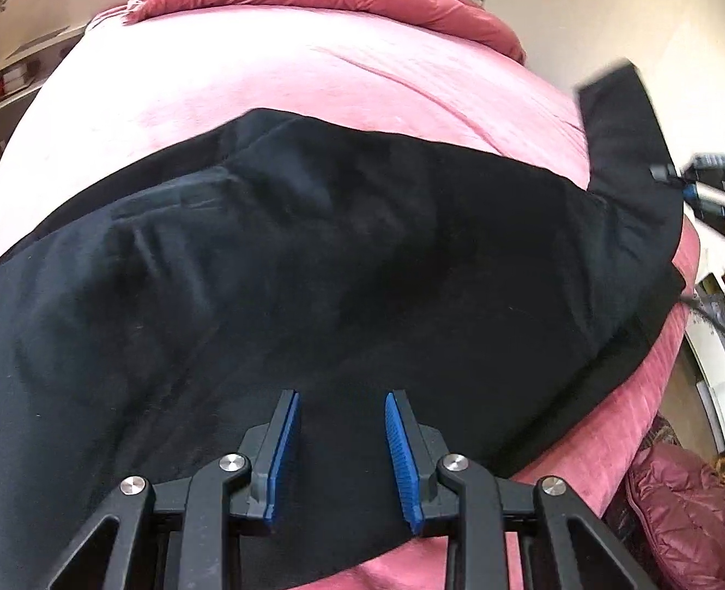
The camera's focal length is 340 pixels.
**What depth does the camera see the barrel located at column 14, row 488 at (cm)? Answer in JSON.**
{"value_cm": null}

**Which is closer to where the photo was taken from, the bed located at column 295, row 64 or pixel column 465, row 48? Answer in JSON.**
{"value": "bed located at column 295, row 64"}

**quick q: the pants located at column 327, row 276 under 30 cm from the cam? Answer in JSON.**
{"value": true}

**What's the distance from my viewpoint to pixel column 182, row 139 (cm)? Answer in JSON.**
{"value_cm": 23.2}

